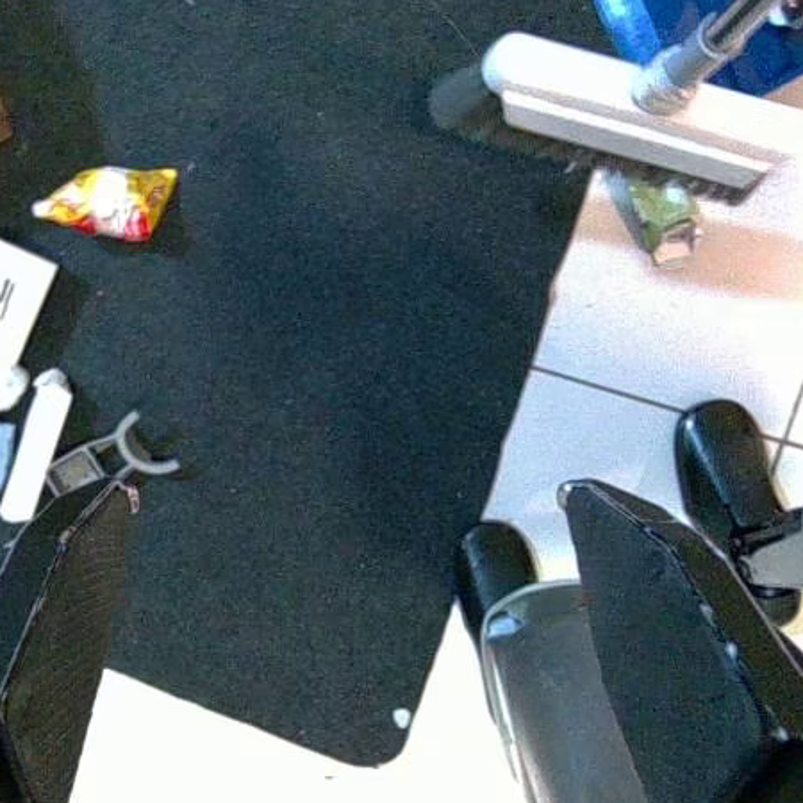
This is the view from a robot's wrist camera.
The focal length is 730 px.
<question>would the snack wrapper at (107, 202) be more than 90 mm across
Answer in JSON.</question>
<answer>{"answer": false}</answer>
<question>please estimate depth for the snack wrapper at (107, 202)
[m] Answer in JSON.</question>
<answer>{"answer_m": 0.65}</answer>
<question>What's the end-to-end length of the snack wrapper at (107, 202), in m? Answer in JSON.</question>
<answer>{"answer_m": 0.11}</answer>
